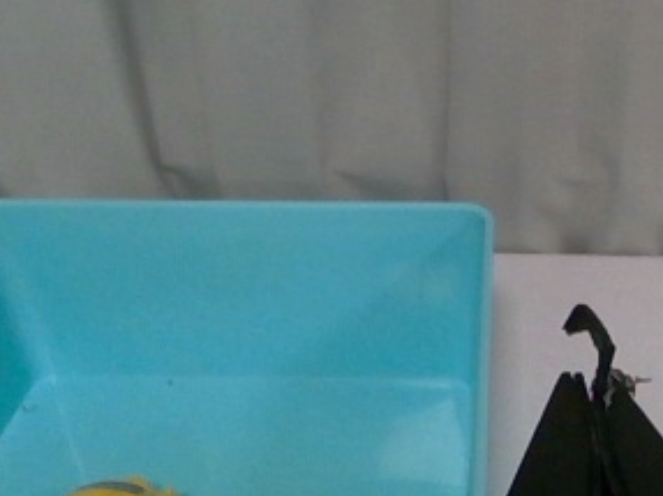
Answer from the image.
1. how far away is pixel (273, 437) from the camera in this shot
Approximately 44.9cm.
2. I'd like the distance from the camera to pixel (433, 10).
Maybe 45.7cm.
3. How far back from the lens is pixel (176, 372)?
Maybe 49.0cm.
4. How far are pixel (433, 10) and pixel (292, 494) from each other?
Close to 24.0cm.
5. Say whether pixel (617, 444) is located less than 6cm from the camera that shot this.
no
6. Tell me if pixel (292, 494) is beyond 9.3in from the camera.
yes
